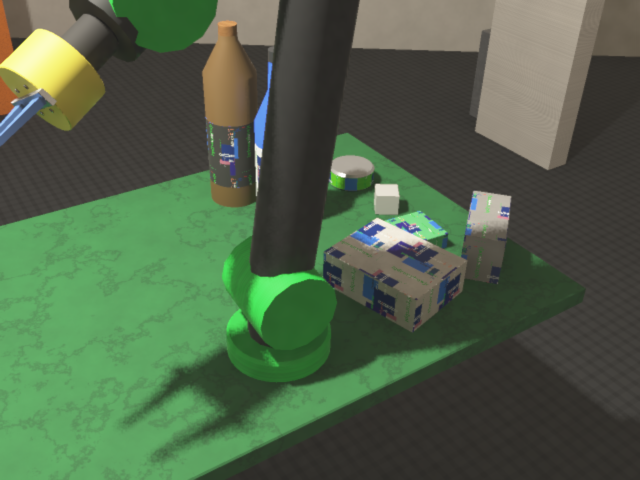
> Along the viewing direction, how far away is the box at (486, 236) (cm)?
Roughly 105.1 centimeters.
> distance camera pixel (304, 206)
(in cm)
Roughly 80.3 centimeters from the viewpoint.
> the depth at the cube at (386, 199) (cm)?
It's roughly 122.6 centimeters from the lens.
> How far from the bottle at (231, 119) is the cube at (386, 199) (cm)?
Just about 29.6 centimeters.
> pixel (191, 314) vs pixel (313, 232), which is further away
Pixel (191, 314) sits farther back.
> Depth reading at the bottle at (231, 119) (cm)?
It's roughly 116.0 centimeters from the lens.
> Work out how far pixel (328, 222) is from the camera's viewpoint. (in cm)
122.0 centimeters.
